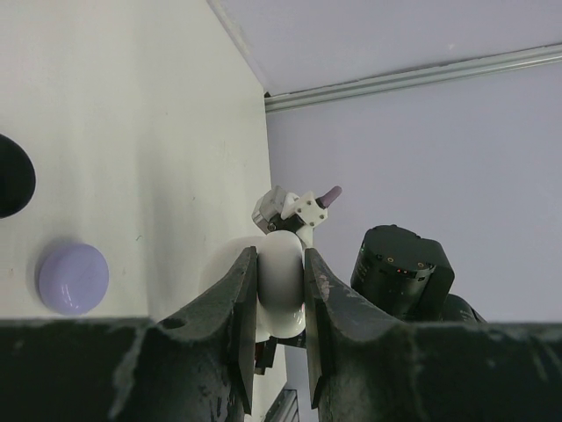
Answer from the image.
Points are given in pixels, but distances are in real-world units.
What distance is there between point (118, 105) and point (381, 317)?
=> 32.0 cm.
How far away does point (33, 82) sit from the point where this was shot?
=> 23.1 cm.
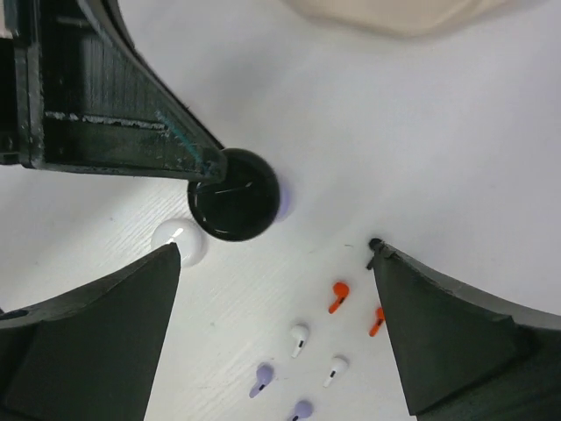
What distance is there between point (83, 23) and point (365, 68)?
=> 27.7 cm.
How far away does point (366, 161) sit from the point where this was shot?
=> 34.6 cm.
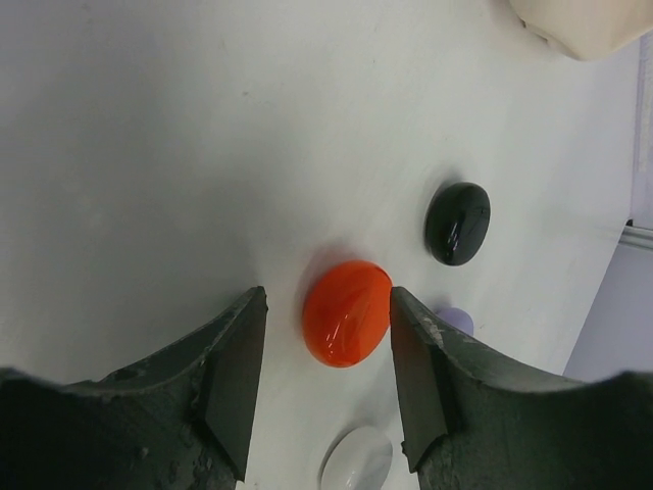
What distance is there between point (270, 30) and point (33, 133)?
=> 7.3 cm.
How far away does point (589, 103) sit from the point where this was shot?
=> 38.3 cm.
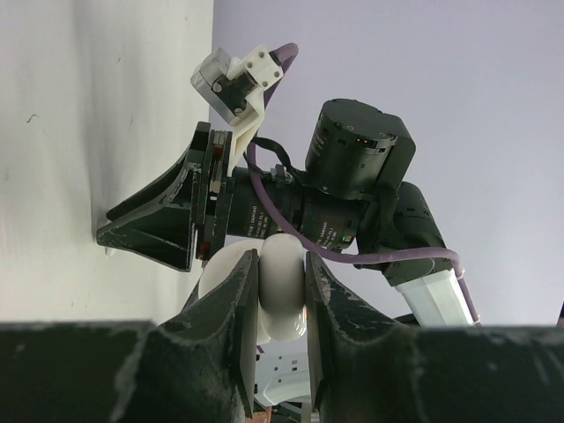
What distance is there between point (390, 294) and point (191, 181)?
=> 68.2 cm.
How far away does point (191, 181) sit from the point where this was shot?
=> 23.5 cm.
